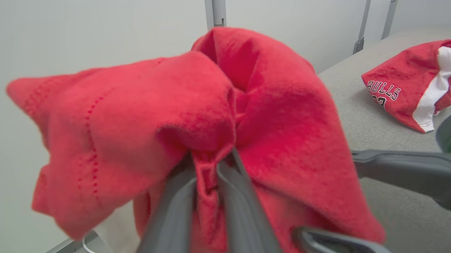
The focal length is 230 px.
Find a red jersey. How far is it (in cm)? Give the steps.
Position in the image: (417, 77)
Endpoints: (389, 114), (442, 40)
Size in the image = sqrt((442 - 389)**2 + (114 - 40)**2) = 91 px
Physical size ~ 15.2 cm
Depth = focal length * physical size / size in the image = 230 * 15.2 / 91 = 38.4 cm
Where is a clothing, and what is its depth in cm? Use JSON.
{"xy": [138, 125], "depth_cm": 6.9}
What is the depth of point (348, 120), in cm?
43.3
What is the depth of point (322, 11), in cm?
100.9
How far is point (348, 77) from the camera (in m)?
0.570
